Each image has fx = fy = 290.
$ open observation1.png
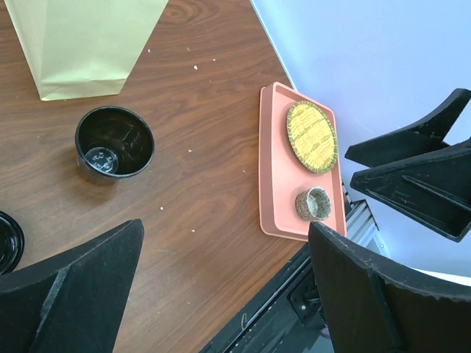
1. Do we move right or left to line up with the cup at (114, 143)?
Left.
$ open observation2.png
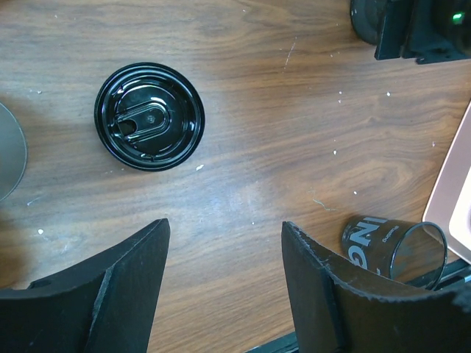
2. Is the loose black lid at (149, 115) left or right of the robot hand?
Left.
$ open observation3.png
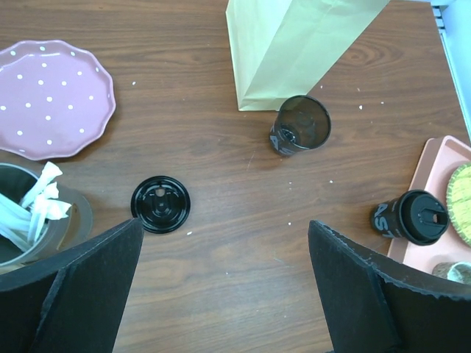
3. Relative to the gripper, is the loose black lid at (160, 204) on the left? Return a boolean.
True
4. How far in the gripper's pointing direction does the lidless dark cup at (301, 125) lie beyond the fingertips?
Around 335 millimeters.
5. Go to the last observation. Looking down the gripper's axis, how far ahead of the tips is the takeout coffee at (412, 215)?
Around 169 millimeters.
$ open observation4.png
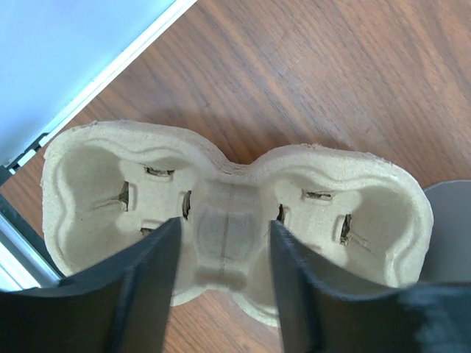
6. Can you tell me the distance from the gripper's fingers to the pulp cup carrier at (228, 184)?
Around 26 millimeters.
